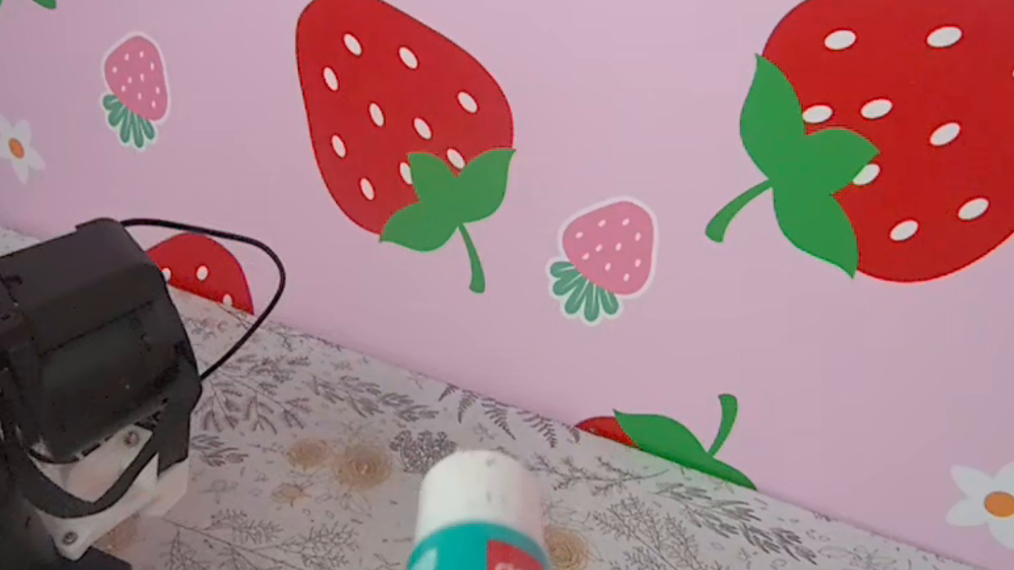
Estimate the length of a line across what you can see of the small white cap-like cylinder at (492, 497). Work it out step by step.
Physical span ≈ 1.5 cm
Edge pixels: (418, 496), (539, 498)
Span in pixels = √((539 - 418)² + (498 - 496)²) = 121 px
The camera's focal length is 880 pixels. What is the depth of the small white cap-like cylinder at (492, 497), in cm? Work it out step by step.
Distance = focal length × physical span / span in pixels = 880 × 1.5 / 121 = 10.9 cm
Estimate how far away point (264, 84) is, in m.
0.646
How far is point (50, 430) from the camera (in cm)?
31.4
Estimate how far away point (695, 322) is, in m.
0.577
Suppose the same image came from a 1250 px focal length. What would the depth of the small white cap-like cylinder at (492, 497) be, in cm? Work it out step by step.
Distance = focal length × physical span / span in pixels = 1250 × 1.5 / 121 = 15.5 cm
